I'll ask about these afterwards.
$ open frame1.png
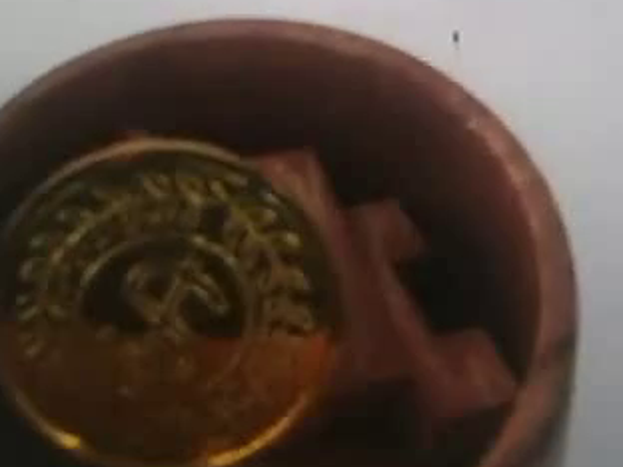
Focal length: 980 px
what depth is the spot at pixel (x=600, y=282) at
184mm

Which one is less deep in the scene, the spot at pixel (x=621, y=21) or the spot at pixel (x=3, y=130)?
The spot at pixel (x=3, y=130)

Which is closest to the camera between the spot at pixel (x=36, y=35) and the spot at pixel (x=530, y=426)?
The spot at pixel (x=530, y=426)

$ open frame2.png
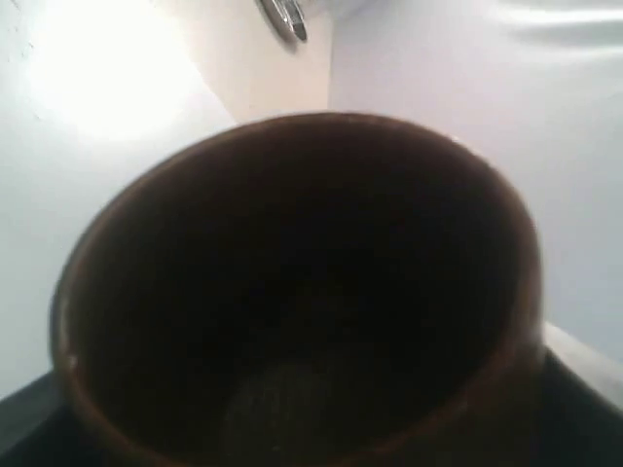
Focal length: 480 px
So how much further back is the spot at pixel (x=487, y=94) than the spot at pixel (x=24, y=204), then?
542mm

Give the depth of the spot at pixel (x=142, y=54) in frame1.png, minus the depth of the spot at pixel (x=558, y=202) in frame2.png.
-641mm

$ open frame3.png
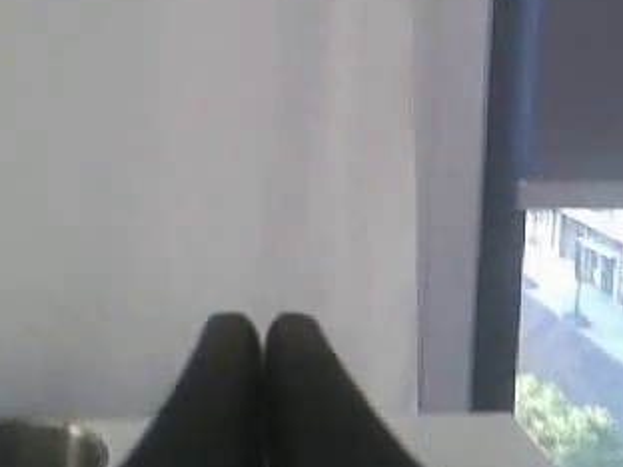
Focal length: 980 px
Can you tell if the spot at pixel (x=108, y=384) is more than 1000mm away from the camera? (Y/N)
N

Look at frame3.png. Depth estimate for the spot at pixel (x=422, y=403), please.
879mm

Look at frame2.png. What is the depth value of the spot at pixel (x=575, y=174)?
762mm

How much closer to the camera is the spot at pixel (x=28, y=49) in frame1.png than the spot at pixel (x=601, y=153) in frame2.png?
539mm

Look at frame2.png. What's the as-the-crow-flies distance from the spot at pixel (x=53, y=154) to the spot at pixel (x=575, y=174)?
728mm

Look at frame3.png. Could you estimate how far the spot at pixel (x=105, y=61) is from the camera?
758mm

